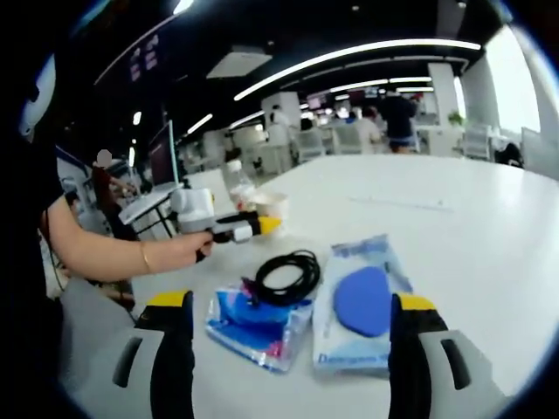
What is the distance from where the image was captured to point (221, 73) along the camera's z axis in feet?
8.084

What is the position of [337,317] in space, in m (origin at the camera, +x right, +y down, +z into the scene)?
(0.058, 0.124, 0.190)

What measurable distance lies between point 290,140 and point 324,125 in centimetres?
80.1

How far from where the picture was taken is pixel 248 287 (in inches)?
10.30

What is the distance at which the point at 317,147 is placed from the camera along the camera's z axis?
2.889 metres

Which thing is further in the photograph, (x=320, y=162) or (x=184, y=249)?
(x=320, y=162)

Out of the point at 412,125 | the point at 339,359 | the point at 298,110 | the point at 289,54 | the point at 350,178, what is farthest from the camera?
the point at 298,110

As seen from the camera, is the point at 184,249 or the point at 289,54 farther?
the point at 289,54

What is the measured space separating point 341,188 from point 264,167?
404.2 centimetres

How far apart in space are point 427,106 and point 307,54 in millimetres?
3462

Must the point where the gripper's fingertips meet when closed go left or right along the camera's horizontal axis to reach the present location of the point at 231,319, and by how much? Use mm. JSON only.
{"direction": "left", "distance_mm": 88}

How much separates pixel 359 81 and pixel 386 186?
5.494 metres

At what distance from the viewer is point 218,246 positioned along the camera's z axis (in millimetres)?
432

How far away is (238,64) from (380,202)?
3346 millimetres

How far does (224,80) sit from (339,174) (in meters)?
4.243

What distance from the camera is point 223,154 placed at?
551.6cm

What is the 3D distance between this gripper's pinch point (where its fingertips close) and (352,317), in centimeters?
10.6

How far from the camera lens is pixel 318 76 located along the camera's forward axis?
4.366 m

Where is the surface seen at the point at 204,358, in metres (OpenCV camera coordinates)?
(-0.111, 0.191, 0.169)

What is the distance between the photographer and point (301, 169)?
0.950 meters

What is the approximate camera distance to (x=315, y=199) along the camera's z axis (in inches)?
21.68

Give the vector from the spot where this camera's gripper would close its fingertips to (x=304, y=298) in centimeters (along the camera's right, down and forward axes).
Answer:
(1.0, 6.4, 11.3)

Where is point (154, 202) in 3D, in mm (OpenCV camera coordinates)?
(-452, -37, 502)

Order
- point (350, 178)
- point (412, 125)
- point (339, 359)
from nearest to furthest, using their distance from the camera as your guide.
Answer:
point (339, 359) < point (350, 178) < point (412, 125)

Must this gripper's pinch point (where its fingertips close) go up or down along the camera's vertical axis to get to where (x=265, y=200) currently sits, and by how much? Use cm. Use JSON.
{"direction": "up", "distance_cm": 8.2}

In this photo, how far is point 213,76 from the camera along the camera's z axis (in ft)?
8.065

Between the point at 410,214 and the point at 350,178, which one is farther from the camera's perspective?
the point at 350,178
